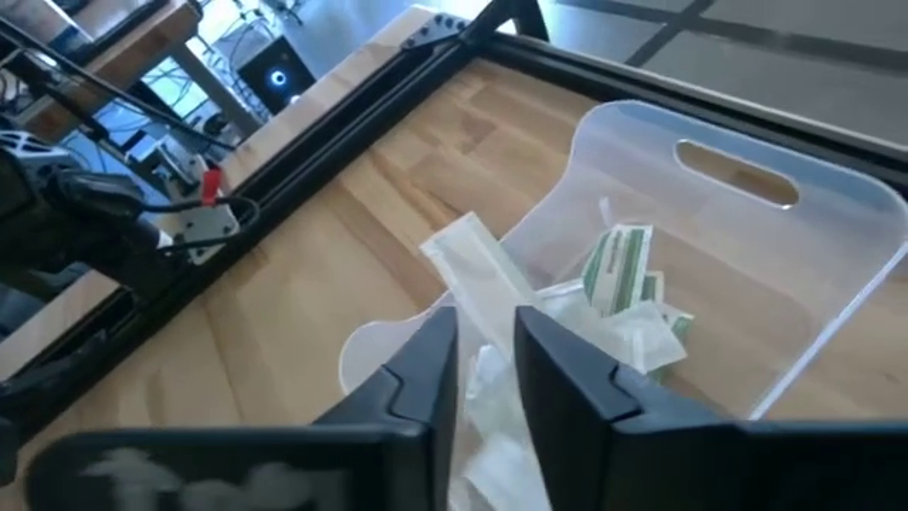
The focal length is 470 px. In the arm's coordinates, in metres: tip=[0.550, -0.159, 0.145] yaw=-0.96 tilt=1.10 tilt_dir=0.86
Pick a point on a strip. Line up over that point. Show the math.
Strip: pixel (488, 290)
Going straight down, the gripper lands at: (617, 475)
Error right in the picture ~ -0.036 m
Error up in the picture ~ 0.079 m
Picture right, in the arm's axes = (cos(yaw), sin(yaw)) = (cos(-0.96), sin(-0.96)) = (0.574, -0.819)
Picture up, in the arm's axes = (-sin(yaw), cos(yaw)) = (0.819, 0.574)
Move = error right * picture right + error up * picture up = -0.036 * (0.574, -0.819) + 0.079 * (0.819, 0.574) = (0.044, 0.075) m
Target = tip + move = (0.550, -0.159) + (0.044, 0.075) = (0.594, -0.084) m
Length of the move = sqrt(0.044**2 + 0.075**2) = 0.087 m
Lined up already (within 0.02 m)? 0.087 >= 0.02, so no
